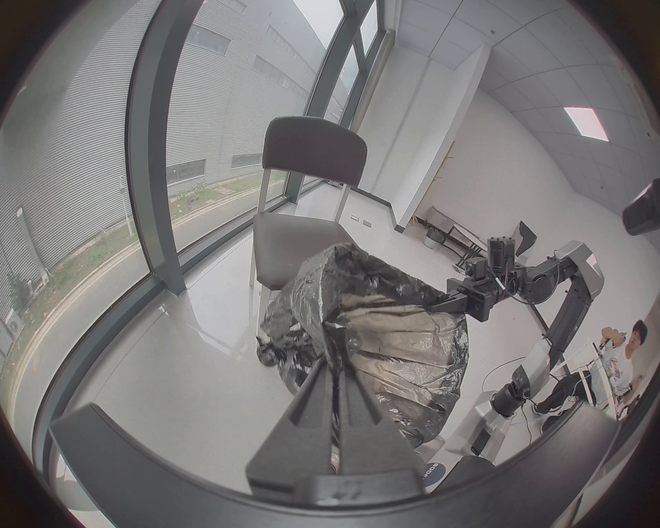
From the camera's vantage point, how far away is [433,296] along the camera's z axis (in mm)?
244

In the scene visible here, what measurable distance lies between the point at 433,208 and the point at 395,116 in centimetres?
176.7

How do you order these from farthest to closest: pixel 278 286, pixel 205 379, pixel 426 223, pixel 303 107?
pixel 426 223, pixel 303 107, pixel 205 379, pixel 278 286

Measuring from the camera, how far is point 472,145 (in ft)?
6.990

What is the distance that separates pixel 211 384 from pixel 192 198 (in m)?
0.834

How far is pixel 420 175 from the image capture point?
207.7cm

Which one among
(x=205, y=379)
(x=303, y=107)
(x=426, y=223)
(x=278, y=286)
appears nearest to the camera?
(x=278, y=286)

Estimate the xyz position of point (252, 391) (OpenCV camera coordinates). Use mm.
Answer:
(-279, 454, 528)

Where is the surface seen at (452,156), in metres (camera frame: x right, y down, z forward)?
(2.076, -1.857, 2.351)

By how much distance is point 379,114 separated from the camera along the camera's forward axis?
94.86 inches

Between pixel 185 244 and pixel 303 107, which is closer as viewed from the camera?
pixel 185 244

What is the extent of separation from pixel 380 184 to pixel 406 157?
685 mm

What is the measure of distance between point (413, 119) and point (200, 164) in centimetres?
329.4

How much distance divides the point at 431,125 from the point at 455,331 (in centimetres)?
343.0

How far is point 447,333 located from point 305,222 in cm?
58.4

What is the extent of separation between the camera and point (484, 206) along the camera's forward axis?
2549 mm

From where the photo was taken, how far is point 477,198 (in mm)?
2534

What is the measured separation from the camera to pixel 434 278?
1694mm

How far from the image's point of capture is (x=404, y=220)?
2273 mm

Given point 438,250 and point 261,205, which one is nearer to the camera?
point 261,205

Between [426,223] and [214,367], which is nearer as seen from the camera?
[214,367]

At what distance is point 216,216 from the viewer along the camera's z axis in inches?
37.98

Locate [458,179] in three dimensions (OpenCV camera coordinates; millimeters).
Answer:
(2255, -1512, 2504)
